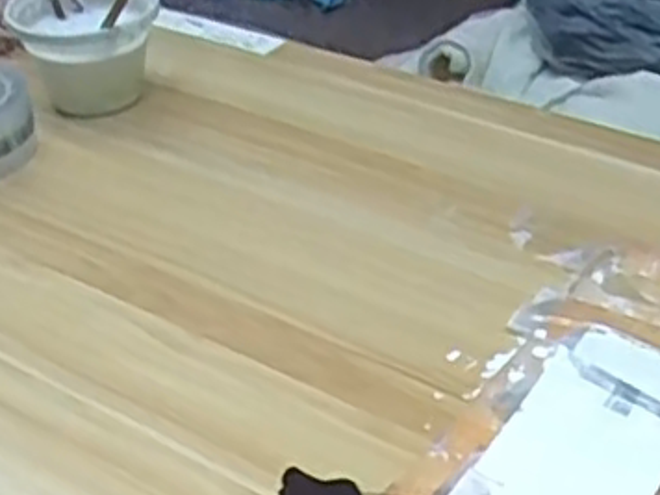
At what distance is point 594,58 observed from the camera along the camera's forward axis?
1094mm

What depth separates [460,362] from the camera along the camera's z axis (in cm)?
58.2

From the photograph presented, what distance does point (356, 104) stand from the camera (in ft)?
2.643

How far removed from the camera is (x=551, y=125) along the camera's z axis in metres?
0.774

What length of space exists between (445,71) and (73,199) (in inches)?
23.07

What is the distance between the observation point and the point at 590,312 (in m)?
0.606

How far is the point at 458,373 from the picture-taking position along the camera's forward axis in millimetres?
575

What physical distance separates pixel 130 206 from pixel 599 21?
0.580m

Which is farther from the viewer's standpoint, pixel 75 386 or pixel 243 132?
pixel 243 132

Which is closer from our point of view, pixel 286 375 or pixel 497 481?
pixel 497 481

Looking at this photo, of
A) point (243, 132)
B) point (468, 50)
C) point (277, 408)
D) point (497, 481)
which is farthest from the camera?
point (468, 50)

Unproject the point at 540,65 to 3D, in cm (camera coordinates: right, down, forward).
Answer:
(21.6, -18.6, 112.5)

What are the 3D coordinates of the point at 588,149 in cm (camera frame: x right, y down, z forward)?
(17.8, -6.7, 75.1)

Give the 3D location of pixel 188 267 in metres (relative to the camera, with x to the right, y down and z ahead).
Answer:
(-0.087, 0.013, 0.653)

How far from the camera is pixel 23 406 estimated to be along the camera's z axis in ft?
1.812

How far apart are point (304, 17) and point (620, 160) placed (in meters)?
1.866

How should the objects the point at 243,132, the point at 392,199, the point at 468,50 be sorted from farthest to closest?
the point at 468,50
the point at 243,132
the point at 392,199

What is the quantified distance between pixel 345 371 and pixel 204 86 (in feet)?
1.157

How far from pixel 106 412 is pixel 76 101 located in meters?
0.330

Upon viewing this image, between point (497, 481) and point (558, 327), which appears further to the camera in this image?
point (558, 327)

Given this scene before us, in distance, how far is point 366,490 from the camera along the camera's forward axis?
50.0 centimetres

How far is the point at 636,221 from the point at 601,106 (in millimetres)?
441

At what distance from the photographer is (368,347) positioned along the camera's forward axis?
589 mm
